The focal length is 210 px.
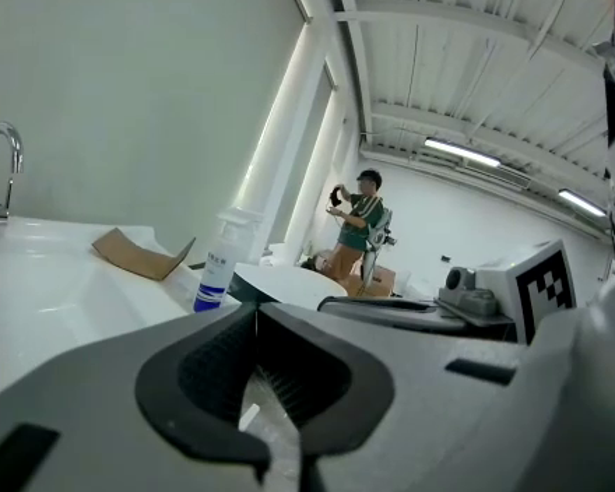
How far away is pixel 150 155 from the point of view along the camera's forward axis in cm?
64.7

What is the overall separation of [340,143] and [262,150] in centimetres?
231.3

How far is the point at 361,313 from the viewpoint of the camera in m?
0.15

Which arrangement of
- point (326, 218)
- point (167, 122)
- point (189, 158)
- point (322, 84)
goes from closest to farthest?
point (167, 122), point (189, 158), point (322, 84), point (326, 218)

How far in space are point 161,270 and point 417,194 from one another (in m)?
4.66

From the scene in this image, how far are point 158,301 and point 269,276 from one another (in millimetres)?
846

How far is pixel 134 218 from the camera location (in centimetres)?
70.3

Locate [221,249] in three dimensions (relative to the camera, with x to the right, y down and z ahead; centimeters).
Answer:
(-15.9, 1.0, 37.4)

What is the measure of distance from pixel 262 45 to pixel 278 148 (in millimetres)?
708

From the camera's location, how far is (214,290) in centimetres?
38.9

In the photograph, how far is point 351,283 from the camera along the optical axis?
8.517 feet

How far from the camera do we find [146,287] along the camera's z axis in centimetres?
40.0

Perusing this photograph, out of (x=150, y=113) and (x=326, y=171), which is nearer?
(x=150, y=113)

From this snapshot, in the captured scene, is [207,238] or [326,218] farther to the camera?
[326,218]

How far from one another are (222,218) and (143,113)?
64.6 centimetres

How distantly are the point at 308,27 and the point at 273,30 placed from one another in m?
0.55

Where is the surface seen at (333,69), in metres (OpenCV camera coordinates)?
(0.402, -1.970, 1.913)

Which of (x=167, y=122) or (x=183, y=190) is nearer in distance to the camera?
(x=167, y=122)

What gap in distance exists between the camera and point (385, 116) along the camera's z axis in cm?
301.9

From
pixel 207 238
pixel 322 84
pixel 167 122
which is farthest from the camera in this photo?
pixel 322 84

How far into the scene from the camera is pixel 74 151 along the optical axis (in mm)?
362

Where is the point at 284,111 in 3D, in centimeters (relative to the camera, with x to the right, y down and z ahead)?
(-13.1, -96.7, 131.4)

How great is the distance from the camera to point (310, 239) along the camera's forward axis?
128.61 inches
